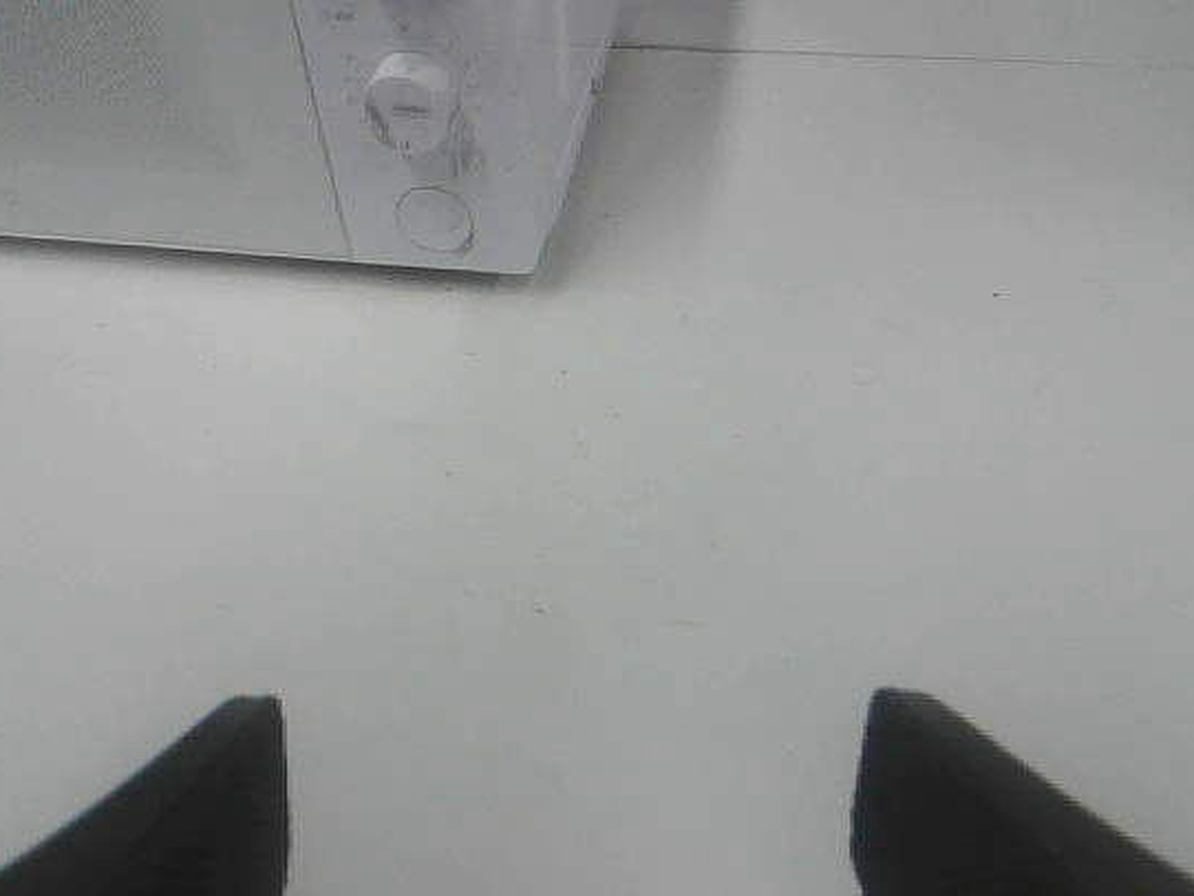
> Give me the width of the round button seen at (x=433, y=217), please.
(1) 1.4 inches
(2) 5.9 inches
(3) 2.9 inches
1
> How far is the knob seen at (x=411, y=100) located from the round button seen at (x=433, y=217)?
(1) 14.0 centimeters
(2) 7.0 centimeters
2
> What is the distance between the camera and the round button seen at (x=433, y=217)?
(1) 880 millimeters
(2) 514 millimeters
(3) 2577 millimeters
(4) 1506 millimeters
2
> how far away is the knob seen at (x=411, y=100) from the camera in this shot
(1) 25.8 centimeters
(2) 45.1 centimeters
2
